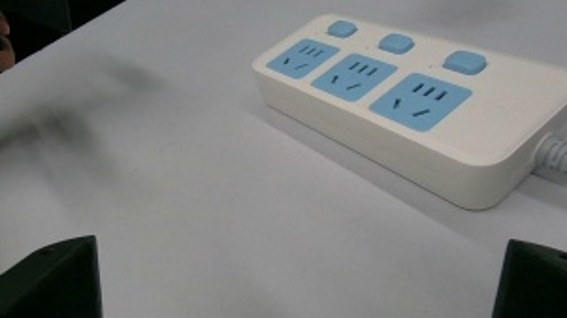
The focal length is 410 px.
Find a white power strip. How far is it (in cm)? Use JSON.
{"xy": [443, 108], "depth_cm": 18.1}
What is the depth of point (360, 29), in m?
0.246
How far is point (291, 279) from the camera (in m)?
0.186
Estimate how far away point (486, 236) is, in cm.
16.9
